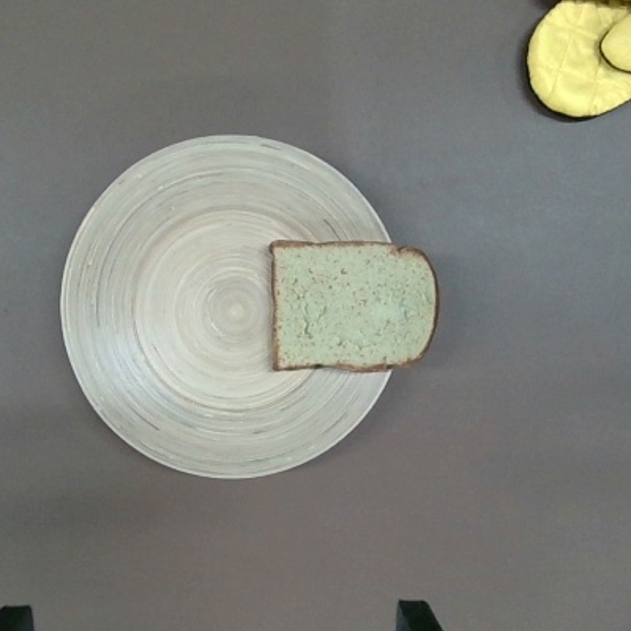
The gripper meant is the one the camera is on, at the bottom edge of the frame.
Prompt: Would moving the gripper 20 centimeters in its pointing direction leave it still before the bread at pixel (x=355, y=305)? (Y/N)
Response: Y

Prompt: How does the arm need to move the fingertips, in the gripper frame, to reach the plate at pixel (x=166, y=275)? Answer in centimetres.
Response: left by 7.3, up by 12.6, forward by 40.7

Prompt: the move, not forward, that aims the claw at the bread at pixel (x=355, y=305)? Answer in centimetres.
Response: right by 9.4, up by 9.7

